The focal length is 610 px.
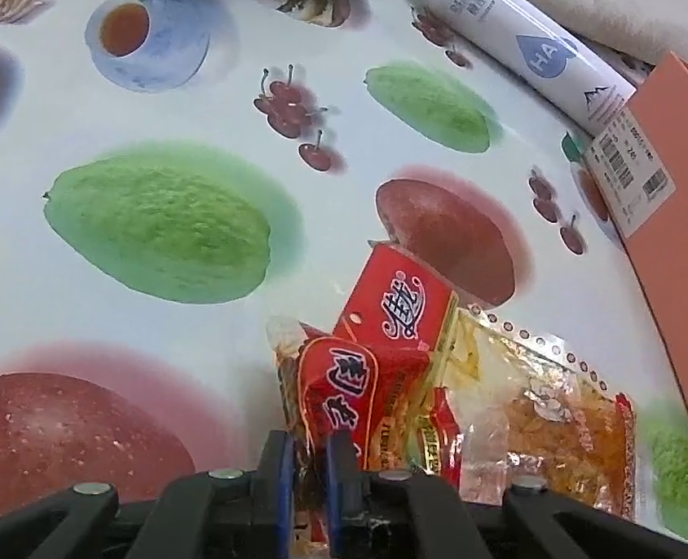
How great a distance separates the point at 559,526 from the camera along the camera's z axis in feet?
0.271

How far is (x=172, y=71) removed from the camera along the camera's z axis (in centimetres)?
30.0

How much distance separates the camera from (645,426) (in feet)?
1.003

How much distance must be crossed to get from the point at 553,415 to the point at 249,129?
197mm

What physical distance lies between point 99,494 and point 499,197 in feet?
1.048

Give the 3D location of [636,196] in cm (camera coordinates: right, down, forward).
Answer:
(21.3, -6.2, 40.7)

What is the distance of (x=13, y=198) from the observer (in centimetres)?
21.1

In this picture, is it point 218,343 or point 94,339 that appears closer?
point 94,339

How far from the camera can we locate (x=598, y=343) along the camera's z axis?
0.328 meters

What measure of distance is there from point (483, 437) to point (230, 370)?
9.8 cm

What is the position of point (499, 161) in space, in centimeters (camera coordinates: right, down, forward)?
(10.4, -7.9, 39.3)

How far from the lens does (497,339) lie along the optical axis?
253 millimetres

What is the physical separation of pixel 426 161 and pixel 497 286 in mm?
88

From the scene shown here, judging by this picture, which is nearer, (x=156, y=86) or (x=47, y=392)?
(x=47, y=392)

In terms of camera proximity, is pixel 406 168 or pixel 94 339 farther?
pixel 406 168

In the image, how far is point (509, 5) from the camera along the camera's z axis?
459 mm

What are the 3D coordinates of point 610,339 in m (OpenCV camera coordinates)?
(0.159, 0.034, 0.337)

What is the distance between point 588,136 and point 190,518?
50.8cm

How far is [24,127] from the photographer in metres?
0.234

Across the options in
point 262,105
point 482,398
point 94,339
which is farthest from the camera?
point 262,105

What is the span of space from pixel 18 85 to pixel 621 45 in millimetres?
659

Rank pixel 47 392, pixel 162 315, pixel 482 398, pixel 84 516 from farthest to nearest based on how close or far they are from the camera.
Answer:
pixel 482 398
pixel 162 315
pixel 47 392
pixel 84 516

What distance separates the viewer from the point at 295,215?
0.275 meters
